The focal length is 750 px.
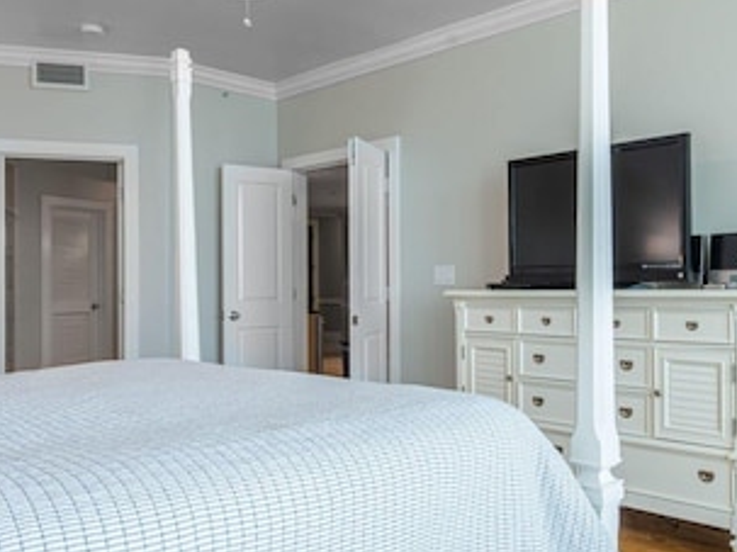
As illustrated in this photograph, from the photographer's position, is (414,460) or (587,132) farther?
(587,132)

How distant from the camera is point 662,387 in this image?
2821 mm

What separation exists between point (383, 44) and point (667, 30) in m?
1.84

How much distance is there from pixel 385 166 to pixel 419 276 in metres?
0.71

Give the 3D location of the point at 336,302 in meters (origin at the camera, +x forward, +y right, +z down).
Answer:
(9.66, -0.36, 0.35)

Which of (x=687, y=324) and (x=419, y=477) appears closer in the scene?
(x=419, y=477)

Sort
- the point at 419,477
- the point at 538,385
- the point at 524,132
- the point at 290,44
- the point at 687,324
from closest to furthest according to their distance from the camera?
the point at 419,477, the point at 687,324, the point at 538,385, the point at 524,132, the point at 290,44

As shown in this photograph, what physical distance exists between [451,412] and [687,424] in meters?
1.71

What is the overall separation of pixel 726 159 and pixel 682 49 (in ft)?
1.80

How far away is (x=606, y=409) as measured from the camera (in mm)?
1723

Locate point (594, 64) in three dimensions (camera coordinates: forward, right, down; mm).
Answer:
(1807, 560, -518)

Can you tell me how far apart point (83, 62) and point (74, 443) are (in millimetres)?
4220

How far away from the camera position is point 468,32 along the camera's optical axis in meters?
4.19

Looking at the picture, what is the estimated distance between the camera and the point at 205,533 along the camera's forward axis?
3.20 ft

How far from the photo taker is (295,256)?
18.1ft

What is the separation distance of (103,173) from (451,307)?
4.12 meters

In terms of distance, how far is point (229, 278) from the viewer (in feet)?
17.2

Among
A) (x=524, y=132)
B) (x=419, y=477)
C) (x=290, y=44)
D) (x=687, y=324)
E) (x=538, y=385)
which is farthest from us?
(x=290, y=44)

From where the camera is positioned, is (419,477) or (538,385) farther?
(538,385)

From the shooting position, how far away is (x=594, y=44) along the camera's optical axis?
181 cm

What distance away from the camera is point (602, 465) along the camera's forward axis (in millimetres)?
1668

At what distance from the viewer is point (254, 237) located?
5337 mm

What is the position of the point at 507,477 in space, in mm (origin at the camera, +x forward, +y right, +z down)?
(1382, 265, 380)
